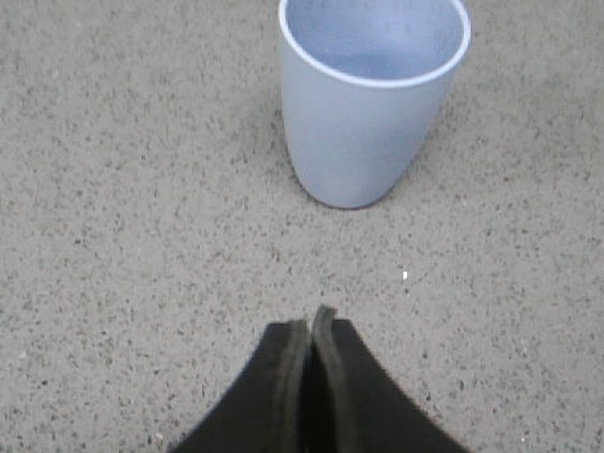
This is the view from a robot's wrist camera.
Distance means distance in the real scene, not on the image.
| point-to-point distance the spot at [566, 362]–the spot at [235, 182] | 7 inches. |
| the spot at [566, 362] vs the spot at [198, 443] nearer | The spot at [198, 443]. |
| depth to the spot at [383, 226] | 13 inches. |
